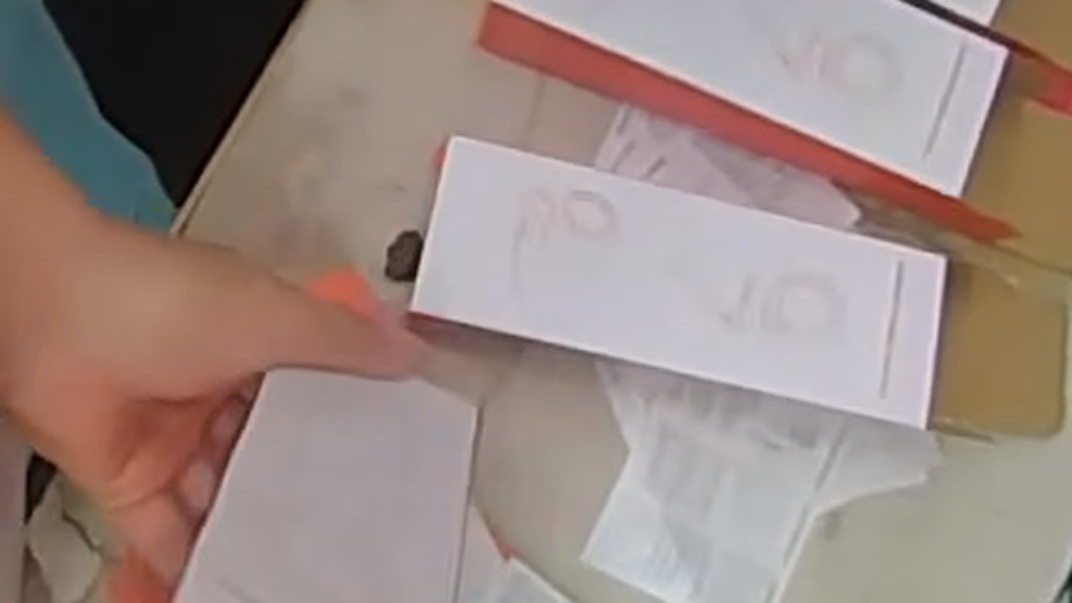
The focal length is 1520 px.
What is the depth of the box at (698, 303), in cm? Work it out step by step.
Opposite edges: (424, 226), (1060, 373)
Real size ≈ 22.9 cm
Apparent size = √((1060 − 424)² + (373 − 226)²) = 653 px
Depth = focal length × real size ÷ apparent size = 1520 × 22.9 ÷ 653 = 53.3 cm
